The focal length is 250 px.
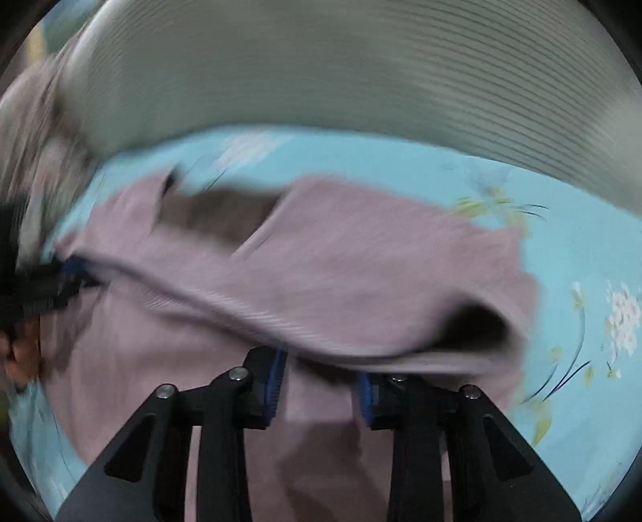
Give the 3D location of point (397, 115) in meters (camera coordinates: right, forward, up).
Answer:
(0.066, 0.175, 0.127)

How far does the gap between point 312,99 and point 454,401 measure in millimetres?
235

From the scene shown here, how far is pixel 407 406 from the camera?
0.063m

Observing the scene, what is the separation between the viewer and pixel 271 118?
0.213 meters

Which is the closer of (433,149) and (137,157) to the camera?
(433,149)

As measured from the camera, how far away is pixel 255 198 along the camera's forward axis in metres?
0.175

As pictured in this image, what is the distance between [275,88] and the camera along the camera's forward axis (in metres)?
0.186

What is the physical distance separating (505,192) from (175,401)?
223 mm

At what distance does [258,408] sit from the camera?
0.214 ft

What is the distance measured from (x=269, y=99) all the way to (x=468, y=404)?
0.263 metres

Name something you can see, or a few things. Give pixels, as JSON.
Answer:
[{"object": "garment", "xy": [361, 257]}, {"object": "blue sheet", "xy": [582, 257]}]

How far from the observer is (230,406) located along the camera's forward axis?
0.062 meters

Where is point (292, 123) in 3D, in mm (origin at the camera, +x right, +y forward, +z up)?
(-27, 212, 137)

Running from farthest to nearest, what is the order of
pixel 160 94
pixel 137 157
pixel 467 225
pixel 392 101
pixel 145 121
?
1. pixel 137 157
2. pixel 145 121
3. pixel 160 94
4. pixel 392 101
5. pixel 467 225

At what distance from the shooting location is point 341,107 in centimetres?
18.7

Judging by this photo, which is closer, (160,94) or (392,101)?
(392,101)

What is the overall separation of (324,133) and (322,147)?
0.065ft

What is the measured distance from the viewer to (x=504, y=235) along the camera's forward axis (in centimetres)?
12.3
